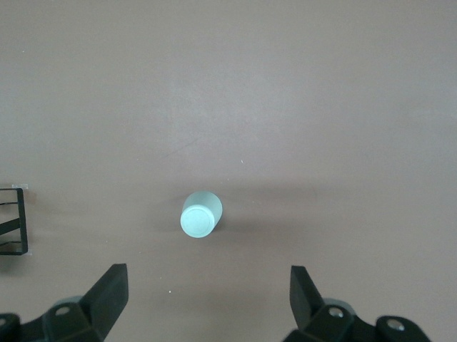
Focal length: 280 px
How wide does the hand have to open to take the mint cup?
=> 6.3 centimeters.
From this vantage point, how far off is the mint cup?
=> 44.9 centimeters.
